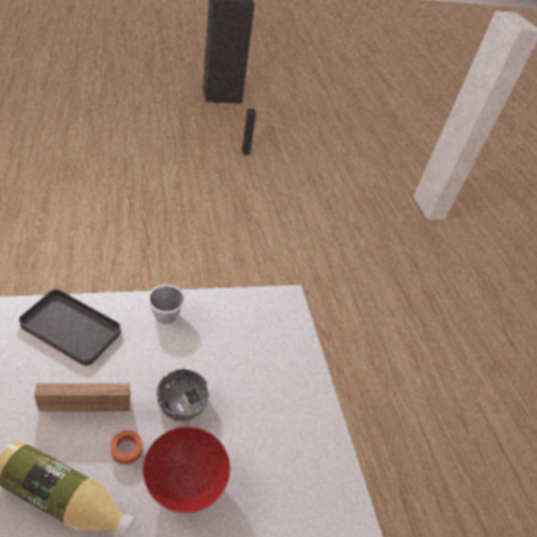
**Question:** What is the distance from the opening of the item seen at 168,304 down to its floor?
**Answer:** 4.9 cm.

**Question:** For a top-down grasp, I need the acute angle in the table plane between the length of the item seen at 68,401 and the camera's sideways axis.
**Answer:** 6°.

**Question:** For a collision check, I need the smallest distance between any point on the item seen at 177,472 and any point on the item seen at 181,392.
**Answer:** 3.5 cm.

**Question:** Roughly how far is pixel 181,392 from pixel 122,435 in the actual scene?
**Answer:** 12.9 cm.

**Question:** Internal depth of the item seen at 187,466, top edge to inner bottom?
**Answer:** 5.1 cm.

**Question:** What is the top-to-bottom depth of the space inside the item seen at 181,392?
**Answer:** 2.5 cm.

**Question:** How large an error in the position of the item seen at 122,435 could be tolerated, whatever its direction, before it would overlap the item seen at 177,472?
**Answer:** 2.9 cm.

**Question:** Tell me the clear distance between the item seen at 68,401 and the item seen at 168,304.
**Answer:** 16.3 cm.

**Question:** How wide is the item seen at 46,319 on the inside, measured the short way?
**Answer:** 10.0 cm.

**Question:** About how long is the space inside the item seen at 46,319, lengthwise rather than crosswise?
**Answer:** 16.8 cm.

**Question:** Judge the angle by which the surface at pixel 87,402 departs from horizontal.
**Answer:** 90°.

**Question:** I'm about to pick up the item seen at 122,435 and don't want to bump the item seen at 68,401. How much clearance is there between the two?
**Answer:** 4.3 cm.

